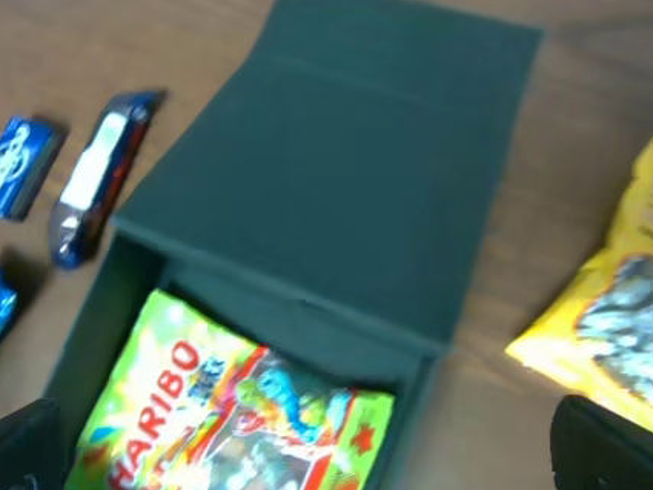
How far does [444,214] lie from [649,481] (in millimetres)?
235

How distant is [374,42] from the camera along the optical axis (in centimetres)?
37.6

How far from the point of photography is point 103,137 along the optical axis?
1.167 feet

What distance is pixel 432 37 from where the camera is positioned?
371 millimetres

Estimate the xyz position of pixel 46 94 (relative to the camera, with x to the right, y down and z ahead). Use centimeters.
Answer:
(-23.2, -12.5, 40.1)

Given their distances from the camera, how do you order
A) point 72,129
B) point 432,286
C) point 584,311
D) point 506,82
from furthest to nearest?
point 72,129 > point 506,82 > point 584,311 > point 432,286

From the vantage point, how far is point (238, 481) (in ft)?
0.980

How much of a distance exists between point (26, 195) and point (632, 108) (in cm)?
44.0

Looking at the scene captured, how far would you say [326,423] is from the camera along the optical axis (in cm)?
30.1

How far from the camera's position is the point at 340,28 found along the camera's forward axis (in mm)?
381

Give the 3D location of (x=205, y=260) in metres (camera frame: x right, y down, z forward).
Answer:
(-0.066, 0.008, 0.269)

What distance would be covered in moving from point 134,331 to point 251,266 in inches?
4.67

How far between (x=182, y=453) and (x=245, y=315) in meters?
0.096

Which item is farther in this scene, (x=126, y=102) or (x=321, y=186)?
(x=126, y=102)

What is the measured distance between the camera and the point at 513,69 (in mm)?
359

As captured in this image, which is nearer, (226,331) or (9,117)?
(226,331)

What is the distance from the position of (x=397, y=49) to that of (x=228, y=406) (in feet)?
0.912

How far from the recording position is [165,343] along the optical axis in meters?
0.329

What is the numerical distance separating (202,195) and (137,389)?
0.454 ft

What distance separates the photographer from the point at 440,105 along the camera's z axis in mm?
359

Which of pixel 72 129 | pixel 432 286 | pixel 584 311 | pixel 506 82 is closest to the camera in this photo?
pixel 432 286

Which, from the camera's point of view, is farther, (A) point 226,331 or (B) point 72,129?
(B) point 72,129

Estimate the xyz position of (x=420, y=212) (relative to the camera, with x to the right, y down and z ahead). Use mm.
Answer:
(55, -19, 299)
